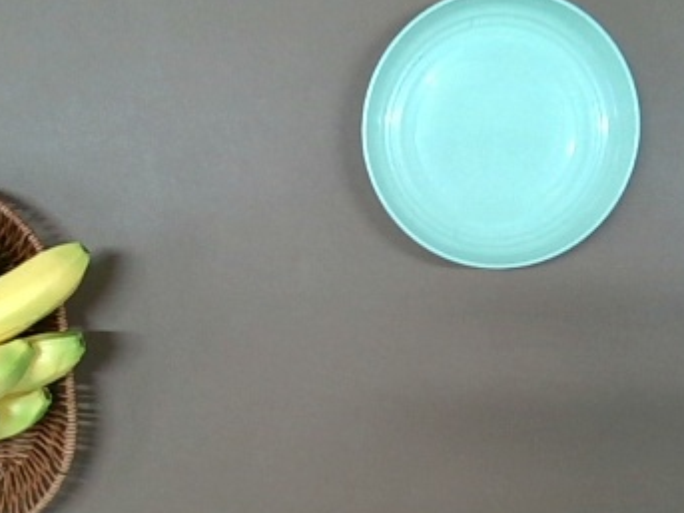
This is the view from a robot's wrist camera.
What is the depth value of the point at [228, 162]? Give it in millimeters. 591 millimeters
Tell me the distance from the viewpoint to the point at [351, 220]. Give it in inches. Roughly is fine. 23 inches
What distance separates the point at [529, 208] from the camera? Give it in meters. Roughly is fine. 0.58 meters
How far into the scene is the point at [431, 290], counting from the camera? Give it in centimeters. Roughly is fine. 59 centimeters
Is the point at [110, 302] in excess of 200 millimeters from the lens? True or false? True
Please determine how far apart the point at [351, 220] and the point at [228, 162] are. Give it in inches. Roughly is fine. 4 inches
